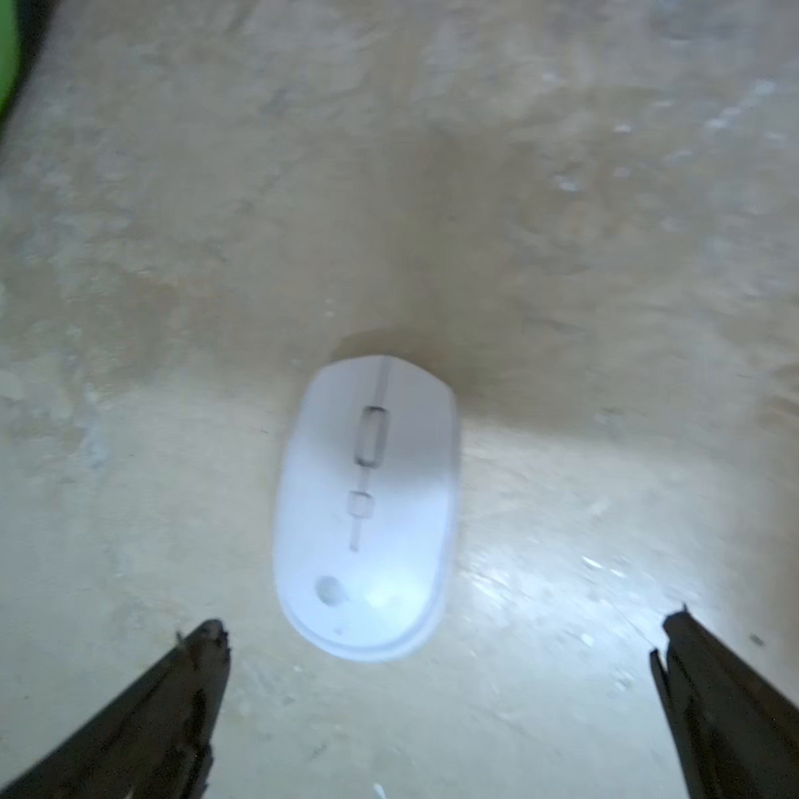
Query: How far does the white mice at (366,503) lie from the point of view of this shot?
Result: 139mm
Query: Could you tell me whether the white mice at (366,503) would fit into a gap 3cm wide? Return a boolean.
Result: False
